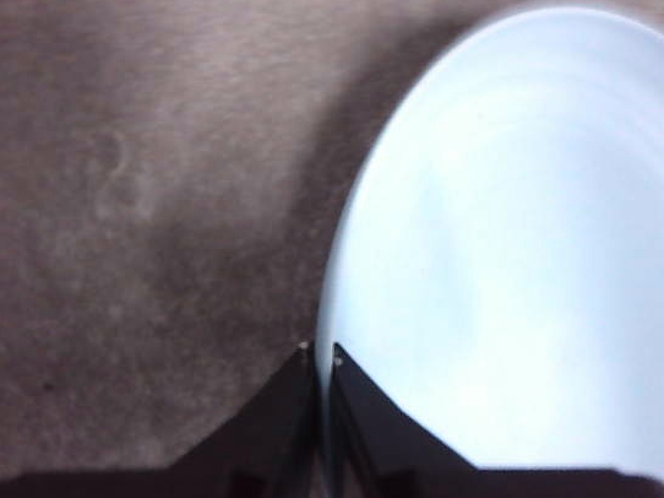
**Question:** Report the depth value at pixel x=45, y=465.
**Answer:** Its depth is about 12.4 cm.

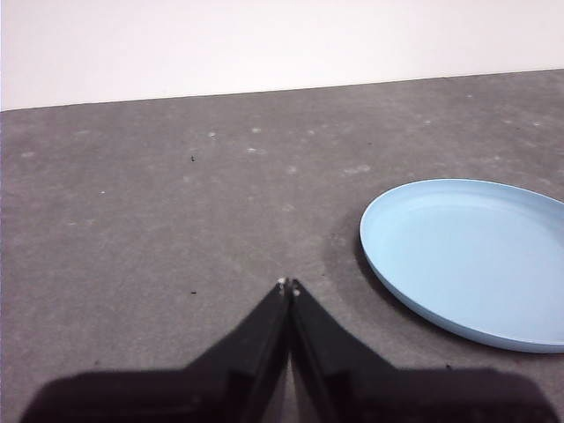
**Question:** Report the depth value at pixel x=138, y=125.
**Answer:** Its depth is about 61.5 cm.

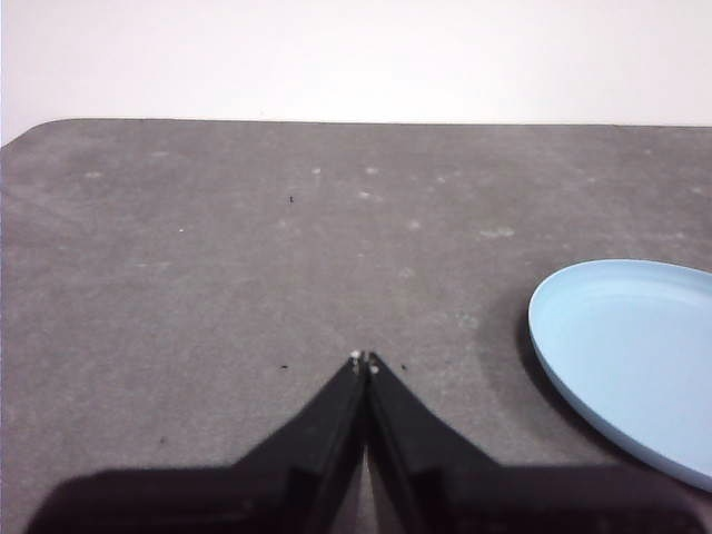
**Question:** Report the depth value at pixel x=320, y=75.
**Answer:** Its depth is about 72.6 cm.

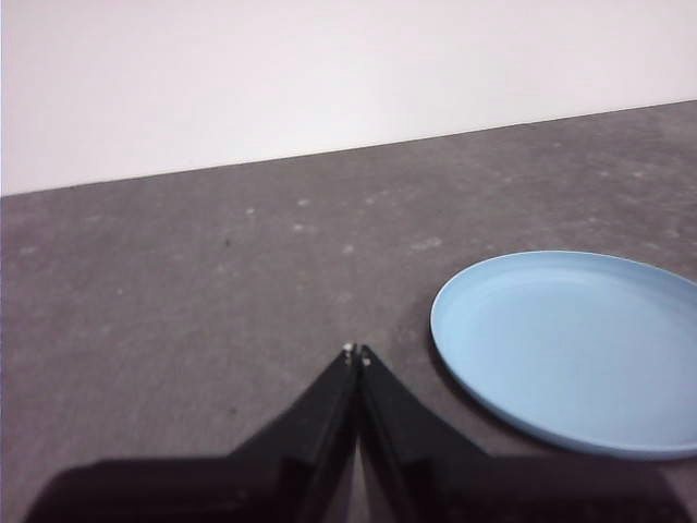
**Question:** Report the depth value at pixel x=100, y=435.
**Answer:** Its depth is about 29.8 cm.

